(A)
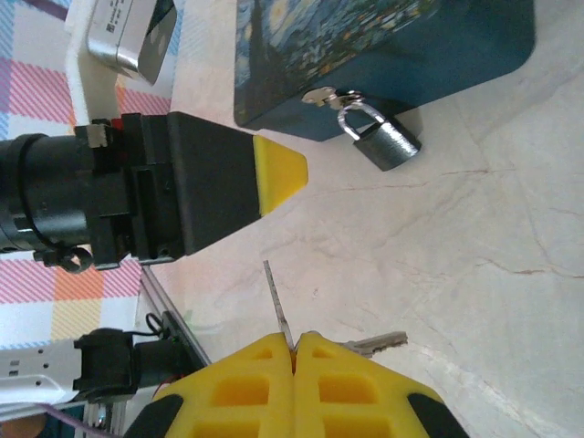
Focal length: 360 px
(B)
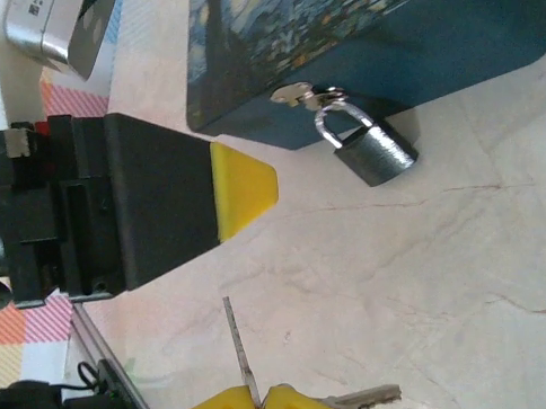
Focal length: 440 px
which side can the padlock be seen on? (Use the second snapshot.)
Right
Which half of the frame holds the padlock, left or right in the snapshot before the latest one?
Right
